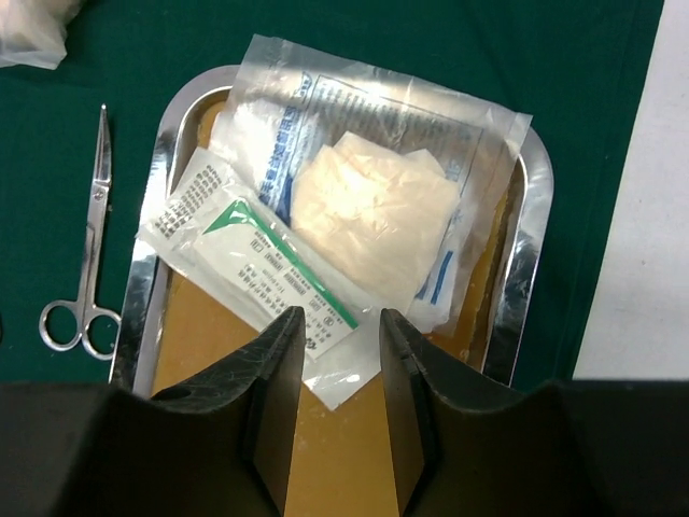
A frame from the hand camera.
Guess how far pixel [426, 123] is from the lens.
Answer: 7.1 inches
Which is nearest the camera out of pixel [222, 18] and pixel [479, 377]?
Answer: Pixel [479, 377]
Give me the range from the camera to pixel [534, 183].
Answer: 7.2 inches
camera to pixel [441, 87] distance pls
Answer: 7.1 inches
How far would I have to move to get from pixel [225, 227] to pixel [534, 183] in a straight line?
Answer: 5.4 inches
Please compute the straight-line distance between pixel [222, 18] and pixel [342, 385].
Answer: 7.6 inches
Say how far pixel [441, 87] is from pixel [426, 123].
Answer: 0.6 inches
